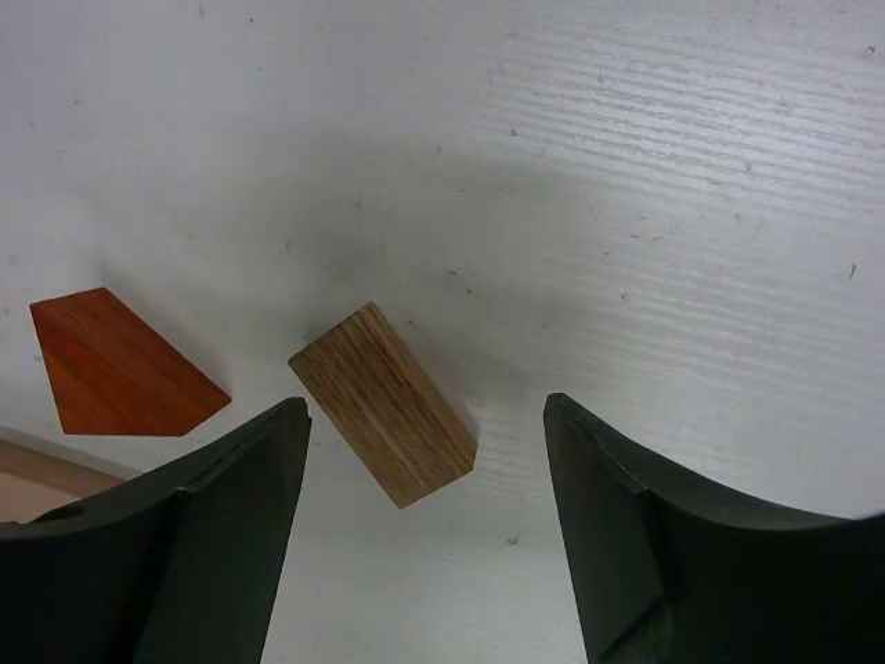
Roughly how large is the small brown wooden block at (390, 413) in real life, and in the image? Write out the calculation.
Real size ≈ 5.8 cm
Endpoints: (329, 331), (443, 485)
Size in the image = √((443 − 329)² + (485 − 331)²) = 192 px
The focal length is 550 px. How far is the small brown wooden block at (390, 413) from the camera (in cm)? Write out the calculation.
Depth = focal length × real size ÷ size in the image = 550 × 5.8 ÷ 192 = 16.6 cm
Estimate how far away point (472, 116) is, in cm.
15.1
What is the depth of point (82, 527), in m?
0.06
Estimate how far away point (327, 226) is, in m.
0.17
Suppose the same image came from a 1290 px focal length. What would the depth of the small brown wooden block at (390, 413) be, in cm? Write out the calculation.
Depth = focal length × real size ÷ size in the image = 1290 × 5.8 ÷ 192 = 39.0 cm
